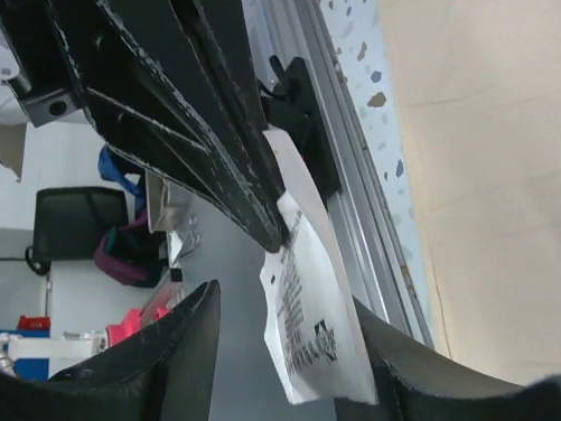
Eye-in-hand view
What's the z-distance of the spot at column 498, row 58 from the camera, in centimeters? It's 32.6 centimeters away.
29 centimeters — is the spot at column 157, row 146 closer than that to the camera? Yep
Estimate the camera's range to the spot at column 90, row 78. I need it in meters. That's 0.137 meters.
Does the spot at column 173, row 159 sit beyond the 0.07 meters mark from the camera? Yep
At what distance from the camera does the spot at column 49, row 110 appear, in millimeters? It's about 152 millimeters away.
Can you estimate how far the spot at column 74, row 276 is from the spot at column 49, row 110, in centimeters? They're about 242.7 centimeters apart.
